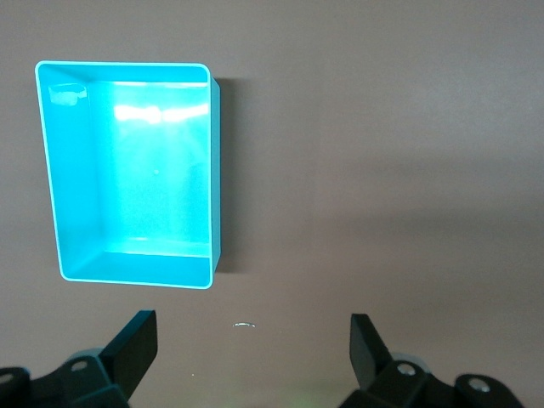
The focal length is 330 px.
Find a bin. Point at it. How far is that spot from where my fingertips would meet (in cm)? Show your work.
Where the fingertips would meet: pixel (254, 332), depth: about 16.4 cm
Bin: pixel (72, 195), depth: about 51.8 cm
Ahead = object depth - fingertip depth = 51.8 - 16.4 = 35.4 cm
Right of the fingertips: about -31.0 cm
Down from the fingertips: about -8.1 cm
Total distance = sqrt(ahead^2 + right^2 + down^2) = sqrt(35.4^2 + (-31.0)^2 + (-8.1)^2) = 47.7 cm
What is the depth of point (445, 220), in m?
0.557
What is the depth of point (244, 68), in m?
0.519
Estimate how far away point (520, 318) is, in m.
0.589
